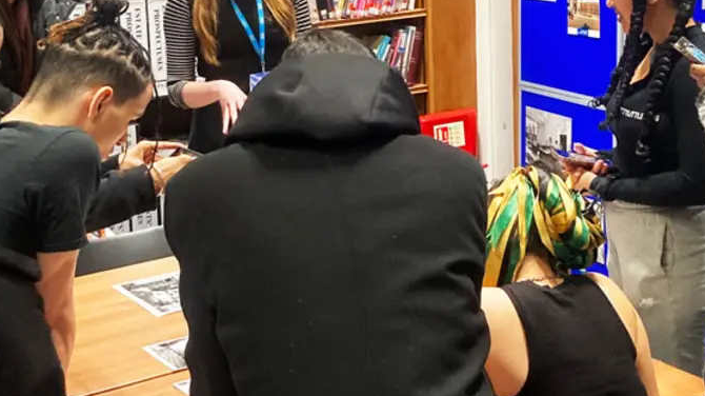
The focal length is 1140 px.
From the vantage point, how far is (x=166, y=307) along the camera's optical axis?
9.05 ft

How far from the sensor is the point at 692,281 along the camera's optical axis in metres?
2.86

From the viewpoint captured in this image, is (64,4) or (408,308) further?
(64,4)

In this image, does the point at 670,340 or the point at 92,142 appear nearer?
the point at 92,142

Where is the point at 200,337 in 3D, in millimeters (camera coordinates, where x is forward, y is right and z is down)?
(1493, -198, 181)

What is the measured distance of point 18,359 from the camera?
1.25 metres

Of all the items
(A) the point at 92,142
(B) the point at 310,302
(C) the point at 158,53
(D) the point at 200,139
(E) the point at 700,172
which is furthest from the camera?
(C) the point at 158,53

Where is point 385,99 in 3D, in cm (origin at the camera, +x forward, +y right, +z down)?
(148, 4, -13)

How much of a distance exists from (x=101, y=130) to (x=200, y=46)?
136cm

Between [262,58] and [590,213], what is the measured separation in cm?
189

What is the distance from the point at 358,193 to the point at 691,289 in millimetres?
1679

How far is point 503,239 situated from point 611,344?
231 mm

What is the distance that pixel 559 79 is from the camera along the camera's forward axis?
469 centimetres

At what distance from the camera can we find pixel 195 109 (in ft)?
11.6

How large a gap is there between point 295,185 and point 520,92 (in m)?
3.69

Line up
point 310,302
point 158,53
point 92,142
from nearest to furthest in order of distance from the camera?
point 310,302
point 92,142
point 158,53

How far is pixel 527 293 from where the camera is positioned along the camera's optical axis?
67.3 inches

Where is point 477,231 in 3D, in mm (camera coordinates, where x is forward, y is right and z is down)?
(1490, 162, 43)

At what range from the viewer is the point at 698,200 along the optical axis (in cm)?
276

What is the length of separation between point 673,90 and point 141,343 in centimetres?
138

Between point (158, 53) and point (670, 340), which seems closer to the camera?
point (670, 340)

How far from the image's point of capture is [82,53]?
86.4 inches

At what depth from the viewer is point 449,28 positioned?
5.19 metres
